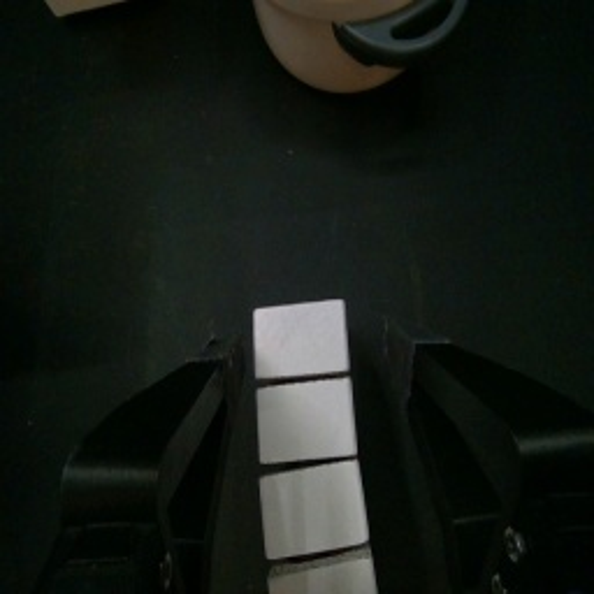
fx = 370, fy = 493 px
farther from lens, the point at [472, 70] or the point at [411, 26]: the point at [472, 70]
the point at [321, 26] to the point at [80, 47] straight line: 17 centimetres
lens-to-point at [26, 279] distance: 19 centimetres
